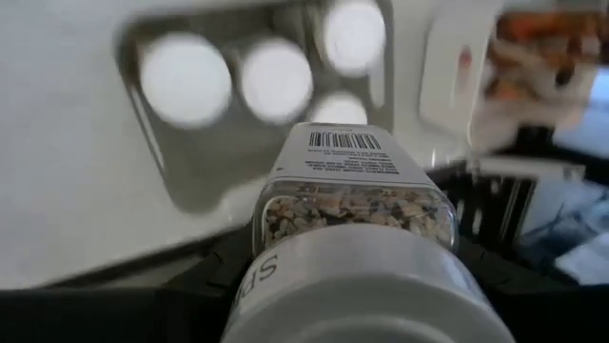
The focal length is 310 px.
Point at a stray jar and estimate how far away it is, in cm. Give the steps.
Location: (347, 179)
Opposite edges: (263, 189), (435, 185)
Span in the image = √((435 - 263)² + (189 - 185)²) = 172 px
True span ≈ 4.5 cm
Distance from the camera = focal length · true span / span in the image = 310 · 4.5 / 172 = 8.1 cm
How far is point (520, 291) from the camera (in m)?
0.06
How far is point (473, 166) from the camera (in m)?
0.46
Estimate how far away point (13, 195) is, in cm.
24.7
